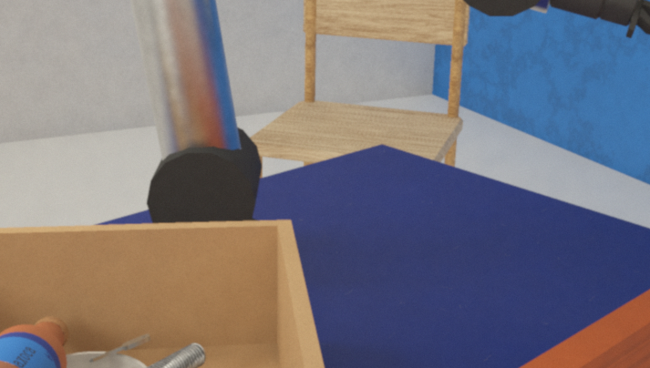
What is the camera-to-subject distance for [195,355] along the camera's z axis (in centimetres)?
75.0

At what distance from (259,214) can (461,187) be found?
29.3 centimetres

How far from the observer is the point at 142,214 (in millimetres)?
1156

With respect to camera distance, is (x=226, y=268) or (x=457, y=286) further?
(x=457, y=286)

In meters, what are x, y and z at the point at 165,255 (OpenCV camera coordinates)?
(-0.139, 0.062, 0.813)

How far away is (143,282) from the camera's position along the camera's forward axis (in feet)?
2.689

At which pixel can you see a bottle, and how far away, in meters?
[16,366], 0.607 meters

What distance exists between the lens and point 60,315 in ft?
2.693

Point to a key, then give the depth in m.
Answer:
[125, 346], 0.768 m

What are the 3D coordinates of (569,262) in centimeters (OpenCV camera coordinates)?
(27.6, 8.9, 104.3)

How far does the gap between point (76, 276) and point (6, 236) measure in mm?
67

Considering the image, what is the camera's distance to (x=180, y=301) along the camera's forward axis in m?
0.830

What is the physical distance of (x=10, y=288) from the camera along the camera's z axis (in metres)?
0.806

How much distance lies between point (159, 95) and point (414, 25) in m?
1.450

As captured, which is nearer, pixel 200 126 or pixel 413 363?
pixel 413 363

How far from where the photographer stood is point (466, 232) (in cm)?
112.1

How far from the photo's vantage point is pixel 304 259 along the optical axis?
104.0 centimetres

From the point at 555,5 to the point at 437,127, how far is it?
4.152ft
